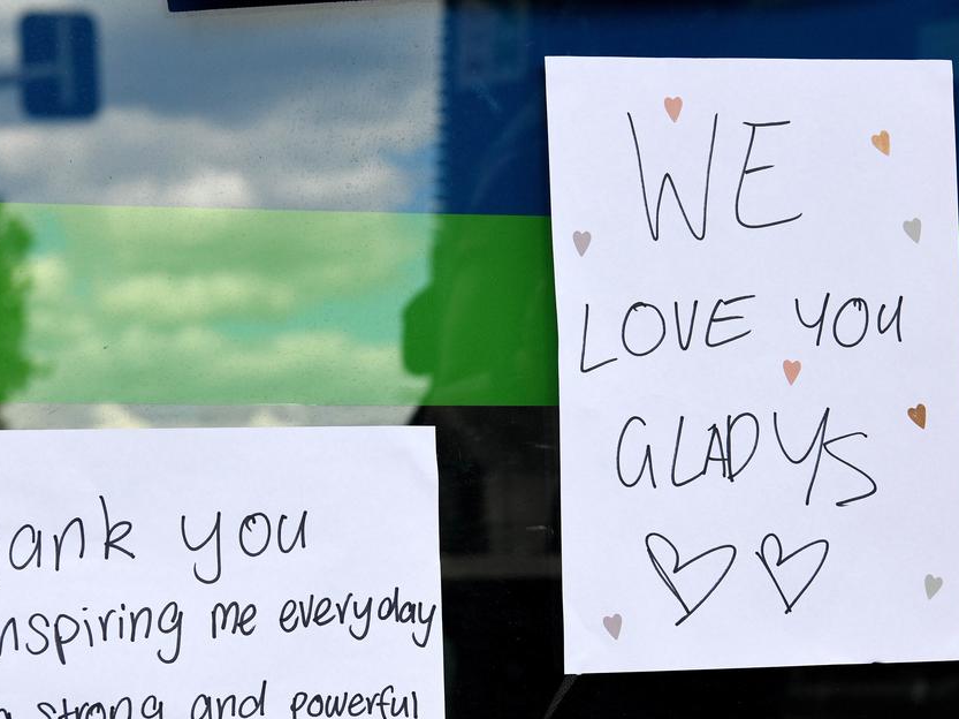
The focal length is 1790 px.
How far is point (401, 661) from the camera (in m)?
0.855
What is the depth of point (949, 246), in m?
0.880
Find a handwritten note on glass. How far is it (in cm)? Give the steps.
Pixel: (759, 363)
Opposite edges: (745, 62), (771, 665)
Span in pixels = sqrt((771 - 745)^2 + (665 - 62)^2) = 604 px
True span ≈ 29.2 cm
Depth = focal length * true span / span in pixels = 1790 * 29.2 / 604 = 86.5 cm
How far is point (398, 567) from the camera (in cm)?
85.2
